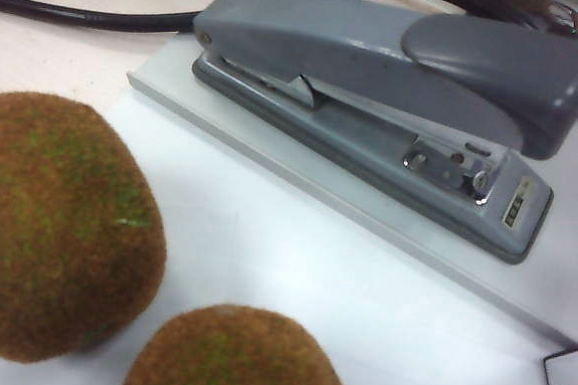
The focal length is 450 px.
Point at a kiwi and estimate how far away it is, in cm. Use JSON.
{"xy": [55, 253], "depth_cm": 10.1}
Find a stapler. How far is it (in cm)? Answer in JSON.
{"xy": [431, 105], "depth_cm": 12.7}
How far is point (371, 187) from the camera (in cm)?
16.0
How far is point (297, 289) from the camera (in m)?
0.15
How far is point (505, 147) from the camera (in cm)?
12.6
